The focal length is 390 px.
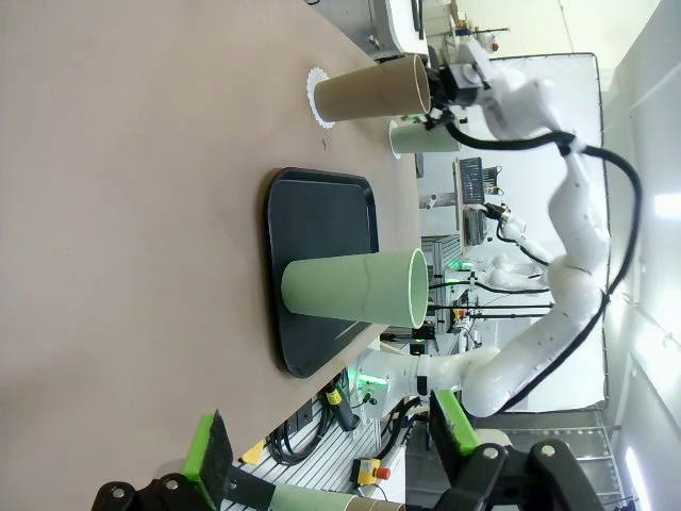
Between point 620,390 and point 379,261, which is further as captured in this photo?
point 620,390

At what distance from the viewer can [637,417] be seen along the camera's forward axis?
2.698 m

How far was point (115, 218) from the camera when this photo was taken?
0.252 meters

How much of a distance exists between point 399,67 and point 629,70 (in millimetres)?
3580

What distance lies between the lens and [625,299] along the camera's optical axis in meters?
3.168

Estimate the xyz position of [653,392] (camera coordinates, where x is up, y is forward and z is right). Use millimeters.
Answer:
(-1171, 2501, 2923)

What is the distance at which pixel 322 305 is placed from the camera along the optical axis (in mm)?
430

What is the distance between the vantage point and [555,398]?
241.6cm

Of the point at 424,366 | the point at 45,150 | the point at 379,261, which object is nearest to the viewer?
the point at 45,150

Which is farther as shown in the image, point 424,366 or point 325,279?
point 424,366

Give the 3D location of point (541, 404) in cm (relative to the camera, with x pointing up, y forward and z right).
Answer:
(-103.2, 243.7, 153.1)

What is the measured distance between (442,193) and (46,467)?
267.7cm

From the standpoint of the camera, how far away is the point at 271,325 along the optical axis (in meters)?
0.443

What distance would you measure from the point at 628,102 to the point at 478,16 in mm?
1612

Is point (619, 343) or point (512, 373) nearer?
point (512, 373)

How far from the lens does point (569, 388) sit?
94.15 inches

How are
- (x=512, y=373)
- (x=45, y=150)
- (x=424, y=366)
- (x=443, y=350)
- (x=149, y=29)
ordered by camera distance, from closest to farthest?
(x=45, y=150) < (x=149, y=29) < (x=512, y=373) < (x=424, y=366) < (x=443, y=350)

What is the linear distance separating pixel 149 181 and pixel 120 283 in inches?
3.32

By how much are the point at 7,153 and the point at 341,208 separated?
483 mm

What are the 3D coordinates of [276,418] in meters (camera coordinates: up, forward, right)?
(-0.188, 0.441, -0.069)

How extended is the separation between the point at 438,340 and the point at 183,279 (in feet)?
6.863

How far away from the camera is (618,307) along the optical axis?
322.4 centimetres

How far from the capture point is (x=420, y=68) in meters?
0.504
